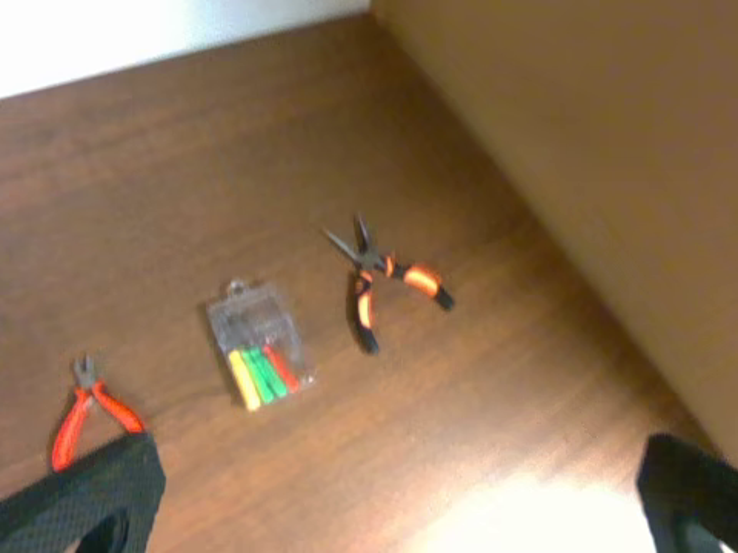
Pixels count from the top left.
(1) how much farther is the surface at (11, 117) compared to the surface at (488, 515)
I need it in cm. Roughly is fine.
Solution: 9 cm
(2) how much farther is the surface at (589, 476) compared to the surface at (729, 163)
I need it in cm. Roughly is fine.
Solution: 9 cm
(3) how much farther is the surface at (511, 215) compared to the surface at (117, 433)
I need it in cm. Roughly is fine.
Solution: 19 cm
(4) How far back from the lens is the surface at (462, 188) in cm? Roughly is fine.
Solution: 64 cm
